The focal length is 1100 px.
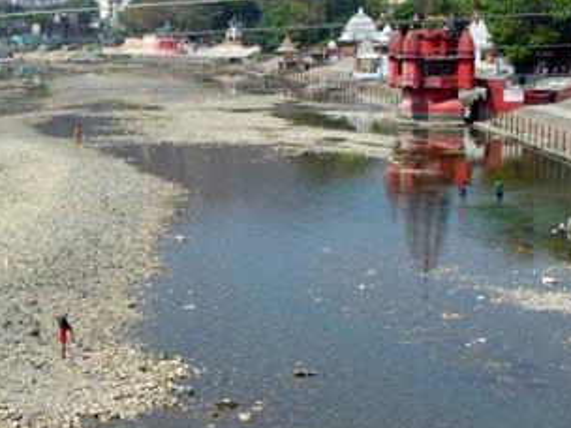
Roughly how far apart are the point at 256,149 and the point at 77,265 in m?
34.5

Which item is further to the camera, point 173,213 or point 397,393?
point 173,213

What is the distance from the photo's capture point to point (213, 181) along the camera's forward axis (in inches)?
2305

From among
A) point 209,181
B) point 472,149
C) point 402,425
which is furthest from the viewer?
point 472,149

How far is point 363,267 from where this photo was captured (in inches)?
1567

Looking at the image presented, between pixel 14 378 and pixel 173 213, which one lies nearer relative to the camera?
pixel 14 378

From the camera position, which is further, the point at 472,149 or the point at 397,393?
the point at 472,149

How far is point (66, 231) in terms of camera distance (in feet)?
140

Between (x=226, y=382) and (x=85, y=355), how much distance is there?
3.91 meters

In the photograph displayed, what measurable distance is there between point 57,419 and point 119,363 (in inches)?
161

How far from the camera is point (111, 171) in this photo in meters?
59.2

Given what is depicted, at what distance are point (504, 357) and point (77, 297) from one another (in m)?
13.0

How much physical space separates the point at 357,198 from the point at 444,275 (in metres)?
16.0

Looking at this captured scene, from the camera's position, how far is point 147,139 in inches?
2969

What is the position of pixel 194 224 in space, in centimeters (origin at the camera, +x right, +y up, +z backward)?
(-391, -44, -4719)

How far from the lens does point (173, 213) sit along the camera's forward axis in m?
49.1

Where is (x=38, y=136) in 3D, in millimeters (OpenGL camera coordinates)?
(-17262, 5464, -76543)

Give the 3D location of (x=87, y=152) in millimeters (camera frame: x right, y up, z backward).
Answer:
(-12069, 3726, -66838)

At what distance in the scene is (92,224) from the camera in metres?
44.5

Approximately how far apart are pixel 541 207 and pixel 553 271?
12.4m

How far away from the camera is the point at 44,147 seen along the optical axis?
226 ft

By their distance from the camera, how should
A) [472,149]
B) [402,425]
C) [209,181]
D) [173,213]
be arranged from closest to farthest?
[402,425] < [173,213] < [209,181] < [472,149]

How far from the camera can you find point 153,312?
109ft
